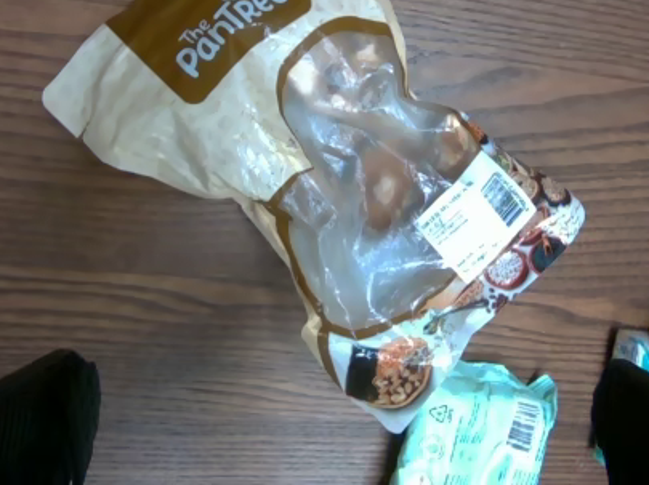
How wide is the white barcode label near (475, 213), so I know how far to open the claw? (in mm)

48mm

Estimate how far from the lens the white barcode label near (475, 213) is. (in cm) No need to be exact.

23cm

